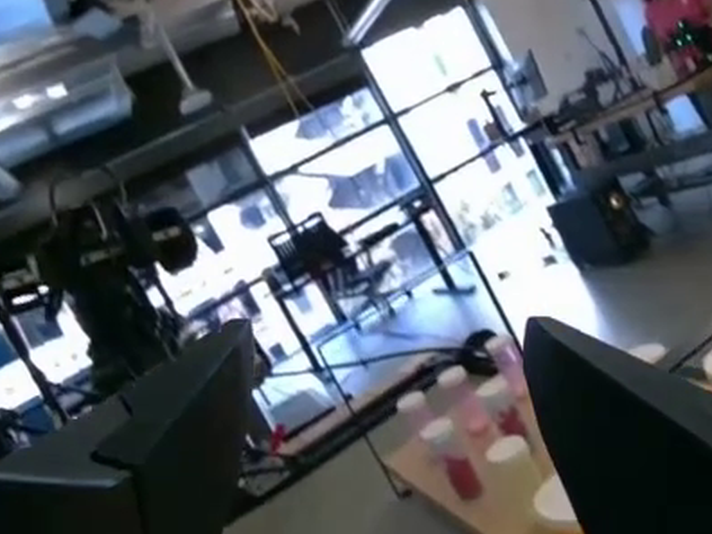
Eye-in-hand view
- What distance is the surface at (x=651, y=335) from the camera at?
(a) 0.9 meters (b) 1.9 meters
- b
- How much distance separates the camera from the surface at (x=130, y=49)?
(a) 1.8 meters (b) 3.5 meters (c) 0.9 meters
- b
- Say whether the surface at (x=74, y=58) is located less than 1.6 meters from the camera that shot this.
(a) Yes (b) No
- b
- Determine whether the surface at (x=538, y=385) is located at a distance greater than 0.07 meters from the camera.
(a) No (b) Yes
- b
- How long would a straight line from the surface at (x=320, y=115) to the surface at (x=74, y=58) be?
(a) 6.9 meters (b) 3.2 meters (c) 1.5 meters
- c
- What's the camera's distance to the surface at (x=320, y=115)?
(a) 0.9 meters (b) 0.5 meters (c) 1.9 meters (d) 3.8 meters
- d
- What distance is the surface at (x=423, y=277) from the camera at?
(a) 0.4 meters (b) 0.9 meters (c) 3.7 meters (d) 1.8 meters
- c
